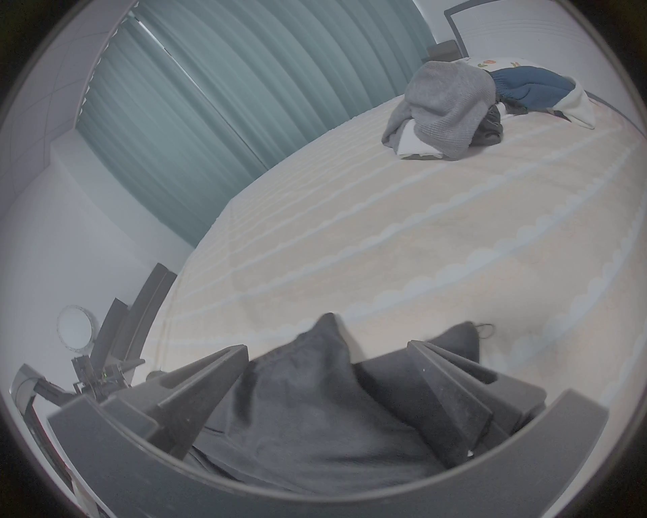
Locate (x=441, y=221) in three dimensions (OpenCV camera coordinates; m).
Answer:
(0.123, -0.039, 0.157)

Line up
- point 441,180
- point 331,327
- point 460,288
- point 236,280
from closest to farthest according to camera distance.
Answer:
point 460,288 < point 331,327 < point 441,180 < point 236,280

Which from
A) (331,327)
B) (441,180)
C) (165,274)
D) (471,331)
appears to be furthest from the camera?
(165,274)

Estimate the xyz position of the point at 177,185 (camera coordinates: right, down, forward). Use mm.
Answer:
(-1591, -800, 1466)

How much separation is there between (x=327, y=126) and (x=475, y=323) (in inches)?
58.38

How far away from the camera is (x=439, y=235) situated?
15.1 centimetres

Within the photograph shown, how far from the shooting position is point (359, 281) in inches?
6.80

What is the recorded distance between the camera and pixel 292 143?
122.6cm

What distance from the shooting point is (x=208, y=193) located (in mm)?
1566

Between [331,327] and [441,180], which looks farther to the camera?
[441,180]

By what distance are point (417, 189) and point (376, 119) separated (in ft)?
1.890

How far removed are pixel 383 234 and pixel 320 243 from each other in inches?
3.58

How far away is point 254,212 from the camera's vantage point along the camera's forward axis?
557 millimetres

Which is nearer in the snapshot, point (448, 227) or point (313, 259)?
point (448, 227)

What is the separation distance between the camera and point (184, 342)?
1.007 feet

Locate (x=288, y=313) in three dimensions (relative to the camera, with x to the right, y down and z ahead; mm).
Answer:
(-40, 63, 197)

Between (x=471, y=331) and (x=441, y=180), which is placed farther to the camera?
(x=441, y=180)

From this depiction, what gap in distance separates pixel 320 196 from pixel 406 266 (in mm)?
247

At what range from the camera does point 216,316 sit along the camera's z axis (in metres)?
0.287

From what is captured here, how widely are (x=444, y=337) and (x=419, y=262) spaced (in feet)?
0.237

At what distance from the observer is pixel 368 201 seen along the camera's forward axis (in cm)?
24.7

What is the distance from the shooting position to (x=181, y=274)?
2.474 ft

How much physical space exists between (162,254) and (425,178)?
2.691 metres
